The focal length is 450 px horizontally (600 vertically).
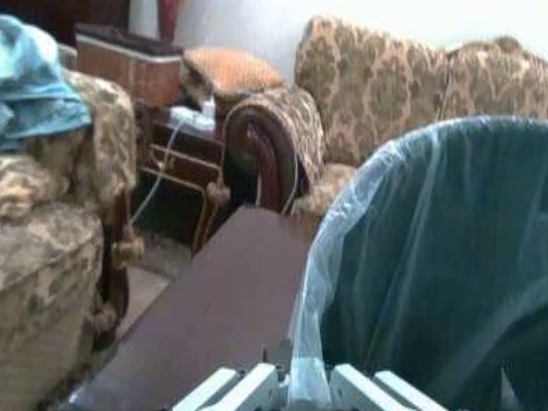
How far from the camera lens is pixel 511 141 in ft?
0.88

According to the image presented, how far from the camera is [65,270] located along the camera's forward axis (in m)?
1.13

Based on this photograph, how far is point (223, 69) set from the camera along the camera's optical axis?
7.391 feet

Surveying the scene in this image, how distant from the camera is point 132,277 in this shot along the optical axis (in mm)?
1991

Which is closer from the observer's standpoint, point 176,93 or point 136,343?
point 136,343

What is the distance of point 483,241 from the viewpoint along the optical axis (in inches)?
10.90

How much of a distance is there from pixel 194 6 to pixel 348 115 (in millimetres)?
1123

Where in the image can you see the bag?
(313, 288)

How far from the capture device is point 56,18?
98.71 inches

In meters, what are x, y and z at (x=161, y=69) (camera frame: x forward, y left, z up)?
(2.077, 0.521, 0.469)

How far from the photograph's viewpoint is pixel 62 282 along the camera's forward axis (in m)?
1.13

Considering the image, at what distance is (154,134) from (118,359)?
1.36 metres

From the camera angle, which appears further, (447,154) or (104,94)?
(104,94)

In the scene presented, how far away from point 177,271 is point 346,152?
92.7 centimetres

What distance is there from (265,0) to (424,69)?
0.97 meters

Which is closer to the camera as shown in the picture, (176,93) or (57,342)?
(57,342)

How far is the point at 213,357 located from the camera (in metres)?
0.77

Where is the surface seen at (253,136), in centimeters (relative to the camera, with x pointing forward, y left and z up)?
(178.6, 8.1, 20.6)
